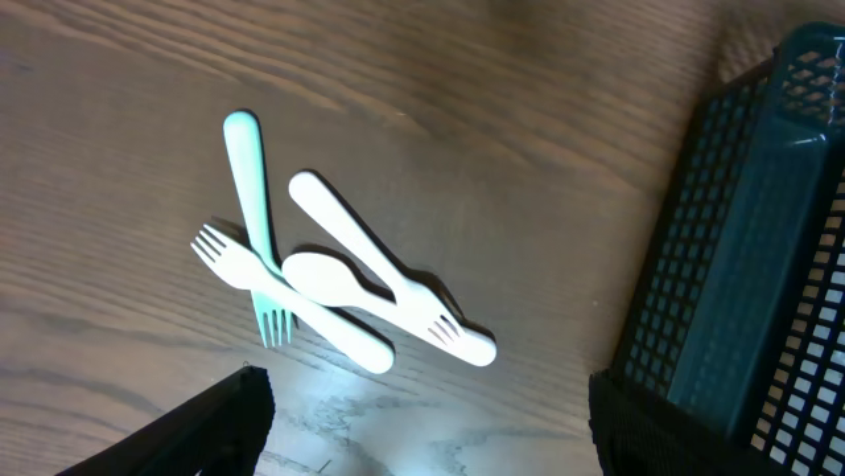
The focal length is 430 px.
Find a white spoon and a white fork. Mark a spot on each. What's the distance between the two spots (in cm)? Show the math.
White spoon: pixel (318, 275), depth ~ 29.3 cm
White fork: pixel (233, 262), depth ~ 28.5 cm
Offset in the image plane ~ 5.6 cm
Depth offset = 29.3 - 28.5 = 0.8 cm
Straight-line distance = sqrt(offset in the image plane**2 + depth offset**2) = sqrt(5.6**2 + 0.8**2) = 5.7 cm
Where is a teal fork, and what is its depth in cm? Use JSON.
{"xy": [242, 132], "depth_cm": 28.8}
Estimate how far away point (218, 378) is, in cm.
30.5
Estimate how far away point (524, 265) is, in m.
0.31
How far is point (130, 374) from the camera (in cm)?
30.3
